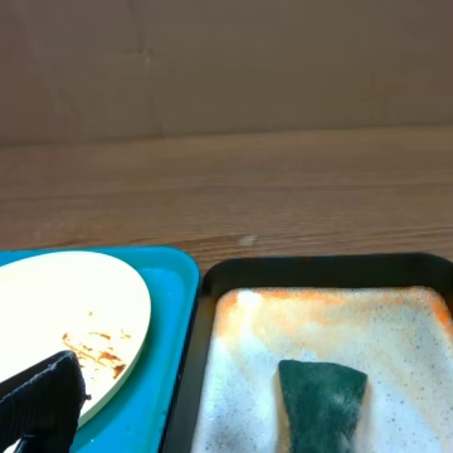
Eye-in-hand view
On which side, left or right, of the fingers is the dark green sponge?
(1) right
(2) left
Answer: 1
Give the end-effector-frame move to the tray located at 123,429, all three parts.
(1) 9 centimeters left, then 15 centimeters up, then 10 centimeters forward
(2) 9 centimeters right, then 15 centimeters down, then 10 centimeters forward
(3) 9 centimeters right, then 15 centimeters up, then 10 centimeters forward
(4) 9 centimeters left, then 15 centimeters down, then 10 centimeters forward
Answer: 4
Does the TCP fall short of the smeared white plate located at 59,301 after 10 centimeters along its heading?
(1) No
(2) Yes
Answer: 2
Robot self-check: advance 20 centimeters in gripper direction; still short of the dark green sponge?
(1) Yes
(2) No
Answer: 2
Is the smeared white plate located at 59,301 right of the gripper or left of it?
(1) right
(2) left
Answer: 2
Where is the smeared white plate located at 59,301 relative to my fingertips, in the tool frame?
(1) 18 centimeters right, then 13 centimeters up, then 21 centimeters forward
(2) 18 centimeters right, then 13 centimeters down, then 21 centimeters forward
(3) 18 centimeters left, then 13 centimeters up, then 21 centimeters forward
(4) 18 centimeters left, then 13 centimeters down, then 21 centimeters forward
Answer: 4
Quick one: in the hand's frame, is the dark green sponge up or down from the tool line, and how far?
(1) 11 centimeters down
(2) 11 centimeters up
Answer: 1
